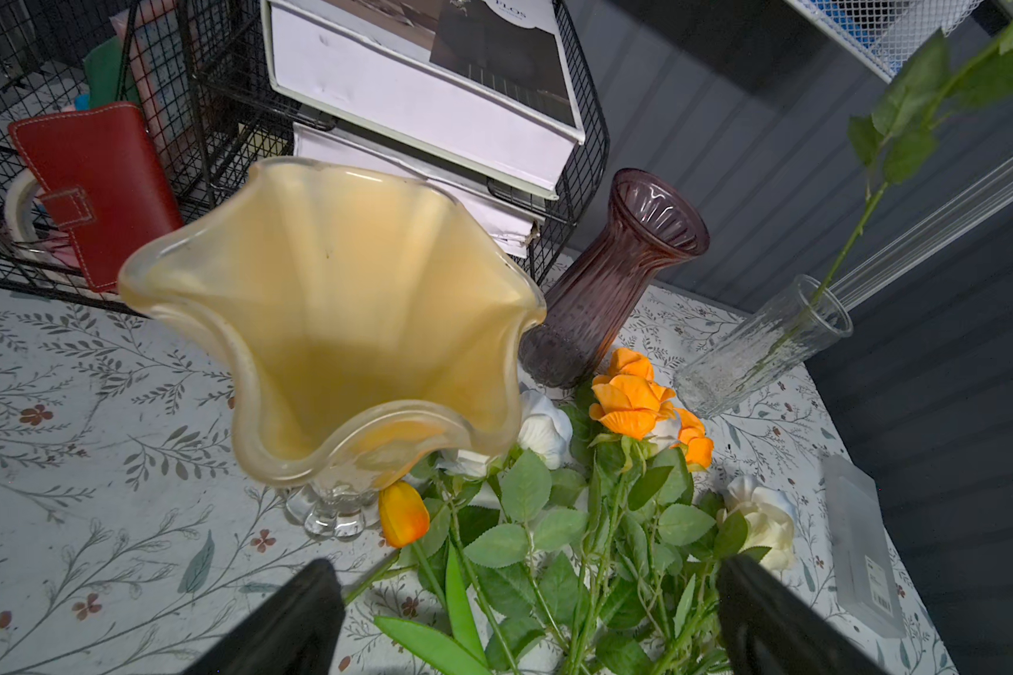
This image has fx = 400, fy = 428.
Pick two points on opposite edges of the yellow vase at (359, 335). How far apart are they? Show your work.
Actual size ≈ 12.3 cm
Edge pixels: (248, 177), (439, 448)
Size in pixels = √((439 - 248)² + (448 - 177)²) = 332 px
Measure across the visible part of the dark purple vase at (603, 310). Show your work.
Actual size ≈ 22.4 cm
Edge pixels: (559, 387), (674, 189)
Size in pixels = √((674 - 559)² + (387 - 189)²) = 229 px
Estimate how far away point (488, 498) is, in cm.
36.8
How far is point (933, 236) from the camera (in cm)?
62.4
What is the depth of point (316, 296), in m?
0.207
